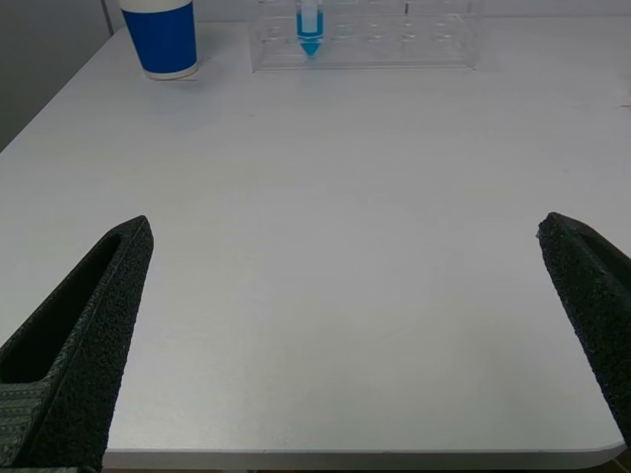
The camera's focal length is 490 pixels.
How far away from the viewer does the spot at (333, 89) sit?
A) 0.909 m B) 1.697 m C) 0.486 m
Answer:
C
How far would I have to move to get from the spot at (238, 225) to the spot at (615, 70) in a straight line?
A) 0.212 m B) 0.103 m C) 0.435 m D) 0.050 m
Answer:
C
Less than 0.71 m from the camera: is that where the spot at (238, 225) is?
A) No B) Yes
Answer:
B
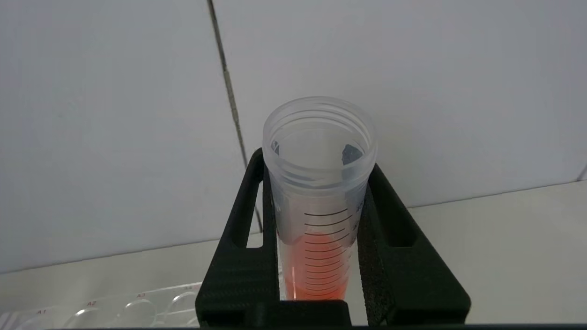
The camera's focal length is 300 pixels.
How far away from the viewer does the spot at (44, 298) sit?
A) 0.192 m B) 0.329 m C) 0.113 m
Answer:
B
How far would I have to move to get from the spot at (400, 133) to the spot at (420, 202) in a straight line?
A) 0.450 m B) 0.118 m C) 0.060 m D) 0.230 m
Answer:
B
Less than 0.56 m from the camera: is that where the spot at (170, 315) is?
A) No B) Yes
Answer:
B
